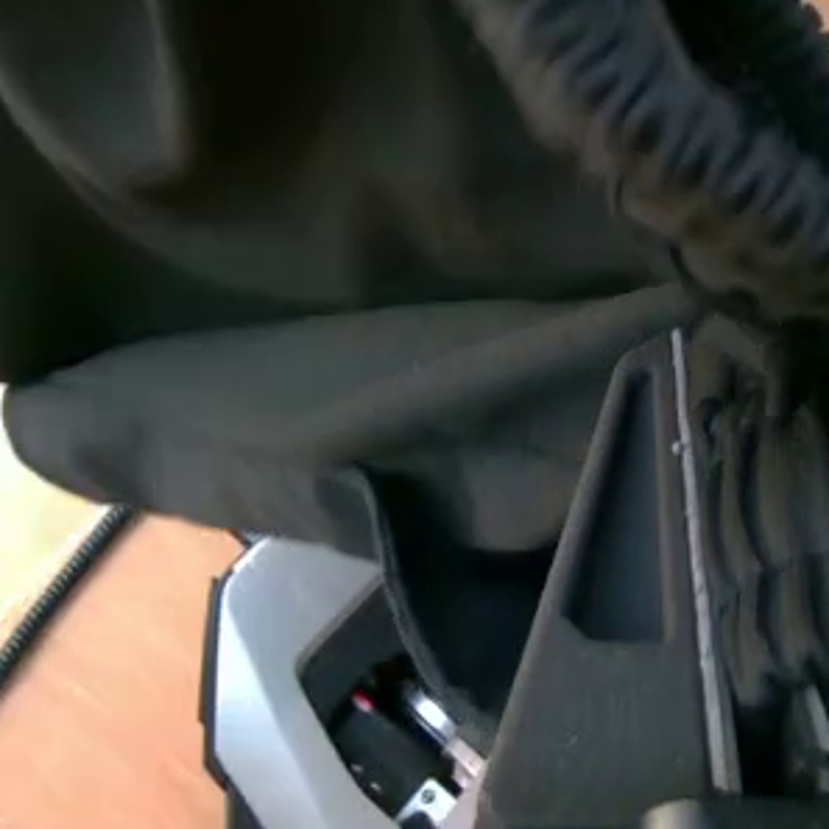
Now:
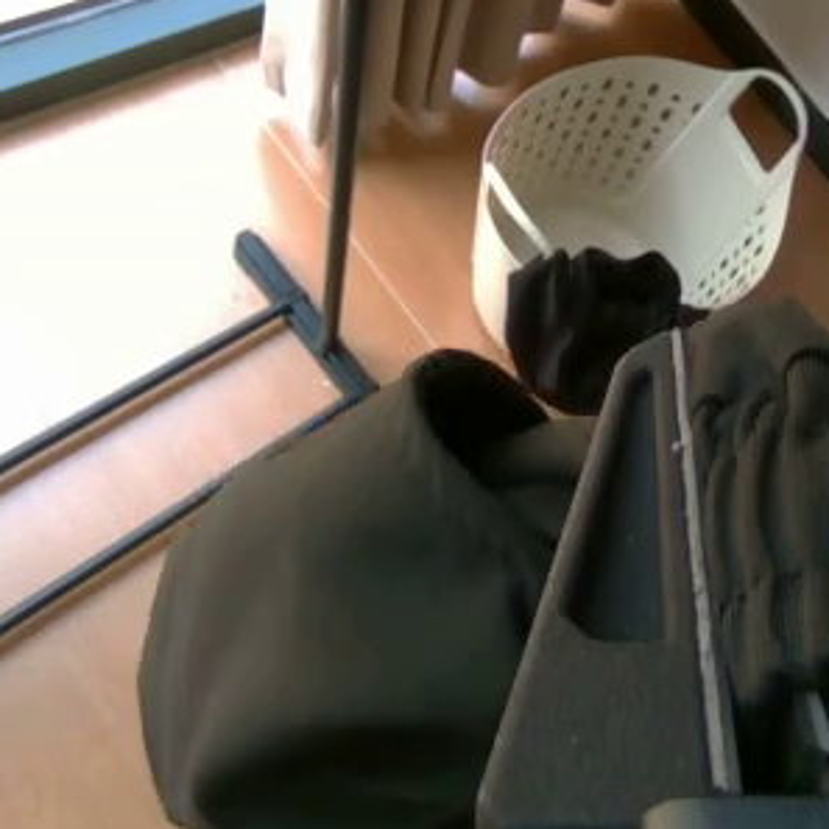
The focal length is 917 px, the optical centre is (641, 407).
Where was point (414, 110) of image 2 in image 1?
out of view
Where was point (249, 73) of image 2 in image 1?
out of view
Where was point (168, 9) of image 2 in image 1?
out of view
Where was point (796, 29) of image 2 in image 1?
out of view
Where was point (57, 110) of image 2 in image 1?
out of view
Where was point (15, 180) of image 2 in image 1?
out of view
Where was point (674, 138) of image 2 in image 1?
out of view
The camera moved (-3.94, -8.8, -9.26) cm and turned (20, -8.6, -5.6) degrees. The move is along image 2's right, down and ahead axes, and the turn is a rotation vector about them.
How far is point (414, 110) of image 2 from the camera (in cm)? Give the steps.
Match in image 1: out of view, so can't triangulate
Depth ≈ 140.7 cm
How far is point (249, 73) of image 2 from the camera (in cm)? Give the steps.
Match in image 1: out of view, so can't triangulate
Depth ≈ 137.1 cm
